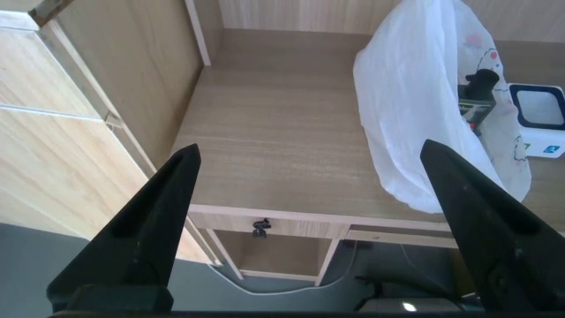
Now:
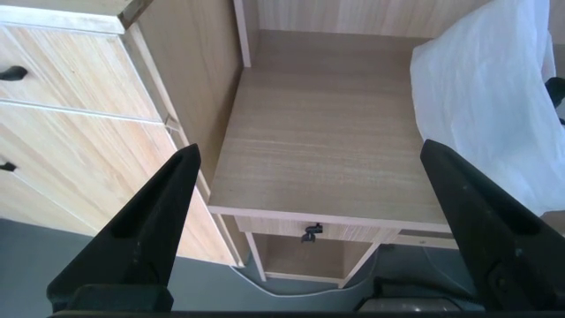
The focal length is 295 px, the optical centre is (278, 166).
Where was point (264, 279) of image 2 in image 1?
[241, 277]
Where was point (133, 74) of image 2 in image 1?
[61, 71]
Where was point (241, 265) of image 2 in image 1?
[218, 263]
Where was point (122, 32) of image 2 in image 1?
[37, 28]
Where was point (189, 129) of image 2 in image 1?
[135, 126]
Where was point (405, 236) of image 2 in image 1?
[357, 231]
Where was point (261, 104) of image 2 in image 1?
[217, 102]
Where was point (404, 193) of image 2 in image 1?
[349, 188]
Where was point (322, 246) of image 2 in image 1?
[298, 244]
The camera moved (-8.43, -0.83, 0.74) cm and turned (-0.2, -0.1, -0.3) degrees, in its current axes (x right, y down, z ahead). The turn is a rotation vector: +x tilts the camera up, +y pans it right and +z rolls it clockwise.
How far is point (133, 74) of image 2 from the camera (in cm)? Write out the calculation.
Match in image 1: (61, 71)
Lens distortion: small
Without the rotation = (61, 71) rotated by (0.2, 0.1, 0.3) degrees = (62, 69)
Disparity in x = 62 - 133 = -71 px
Pixels from centre = 62 - 278 = -216 px
Depth = (focal length · move right - pixels from centre · move ahead) / disparity = (295 · (-8.43) - (-216) · 0.74) / (-71) = (-2486.85 - (-159.84)) / (-71) = -2327.01 / (-71) = 32.8 cm
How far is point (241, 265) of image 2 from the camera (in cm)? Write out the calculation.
Match in image 1: (218, 263)
Lens distortion: small
Without the rotation = (218, 263) rotated by (0.2, 0.1, 0.3) degrees = (218, 262)
Disparity in x = 218 - 241 = -23 px
Pixels from centre = 218 - 278 = -60 px
Depth = (focal length · move right - pixels from centre · move ahead) / disparity = (295 · (-8.43) - (-60) · 0.74) / (-23) = (-2486.85 - (-44.4)) / (-23) = -2442.45 / (-23) = 106.2 cm
